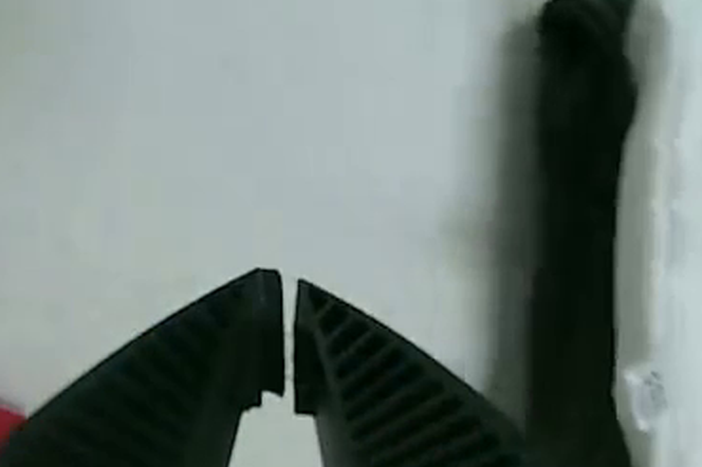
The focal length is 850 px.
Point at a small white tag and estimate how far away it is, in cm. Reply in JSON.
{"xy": [644, 380], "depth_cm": 20.1}
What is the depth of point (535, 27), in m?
0.243
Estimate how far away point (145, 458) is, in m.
0.092
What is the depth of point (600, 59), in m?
0.218
